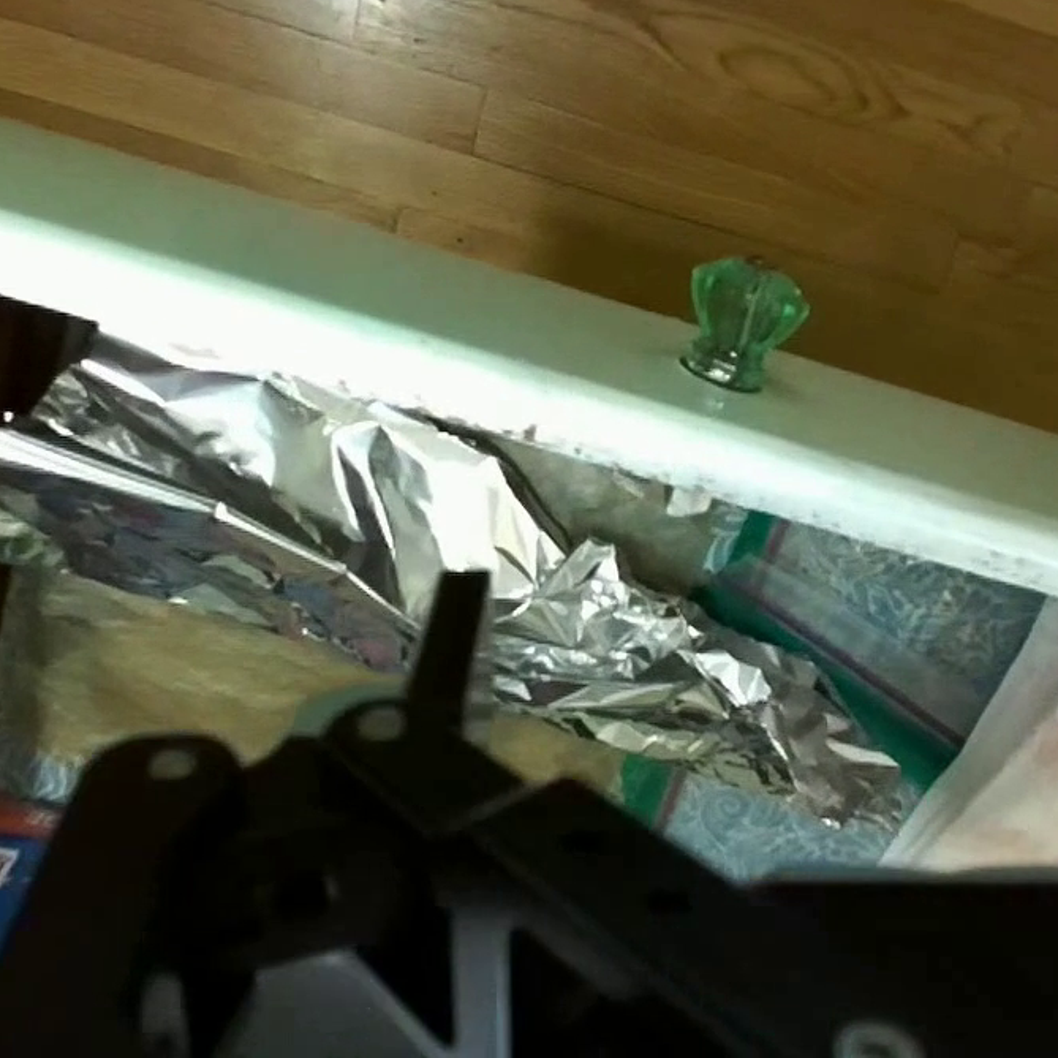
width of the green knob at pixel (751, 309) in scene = 2.6 centimetres
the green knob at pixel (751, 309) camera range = 30.4 centimetres
